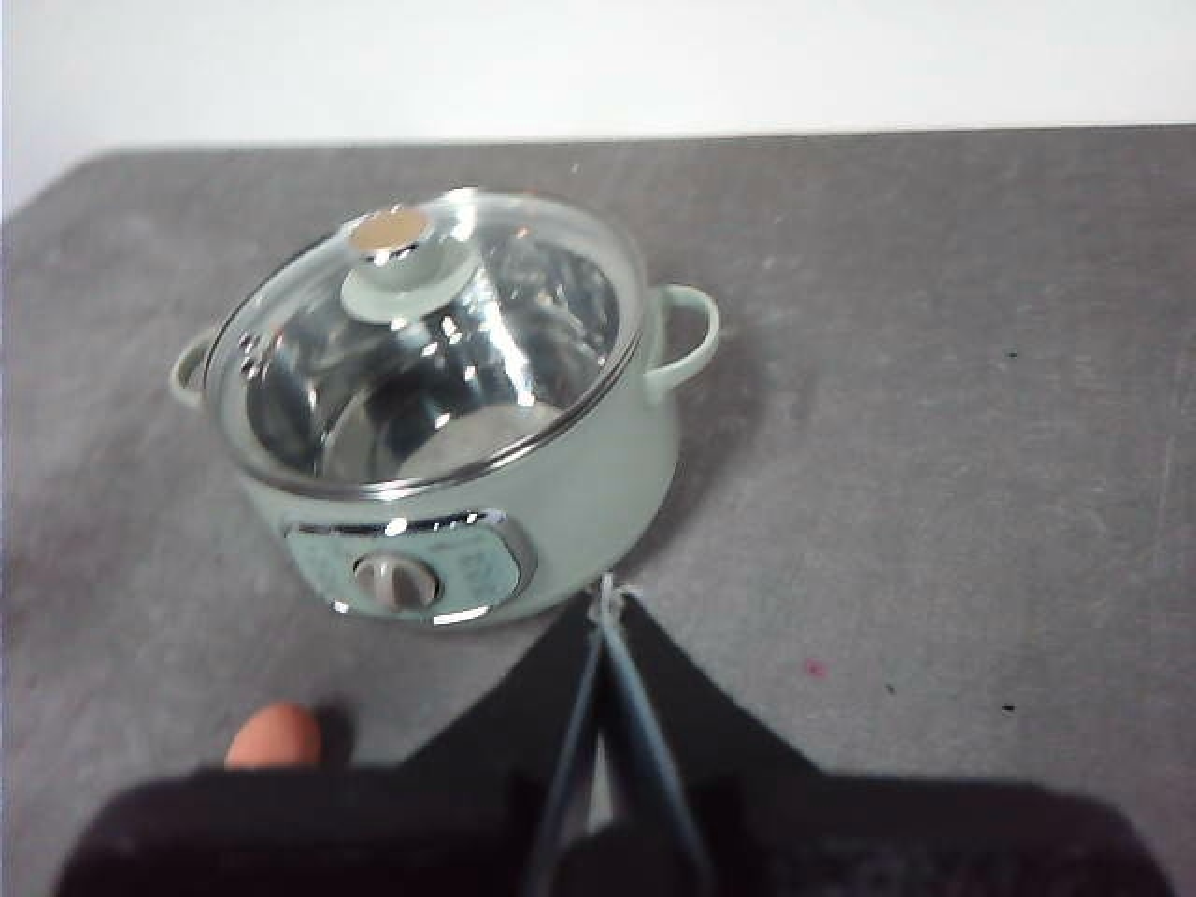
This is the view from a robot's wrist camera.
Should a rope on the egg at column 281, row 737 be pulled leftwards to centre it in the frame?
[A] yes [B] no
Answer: [B]
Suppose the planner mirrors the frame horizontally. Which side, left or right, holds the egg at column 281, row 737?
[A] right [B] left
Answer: [A]
